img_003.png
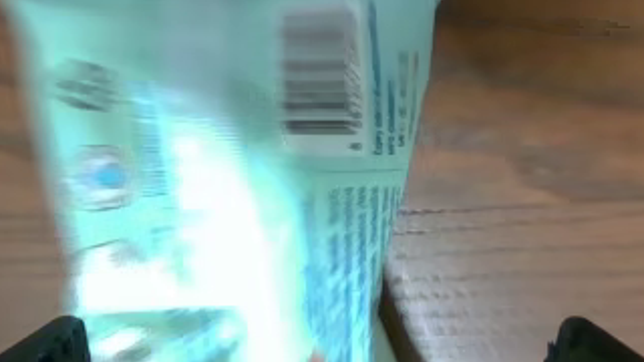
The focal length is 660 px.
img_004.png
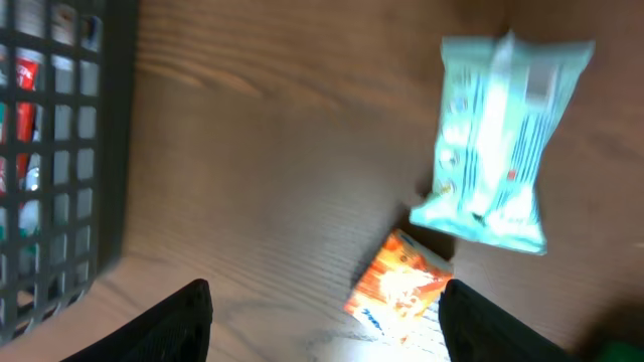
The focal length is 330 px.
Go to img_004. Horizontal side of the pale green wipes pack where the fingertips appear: left
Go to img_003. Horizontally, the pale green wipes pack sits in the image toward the left.
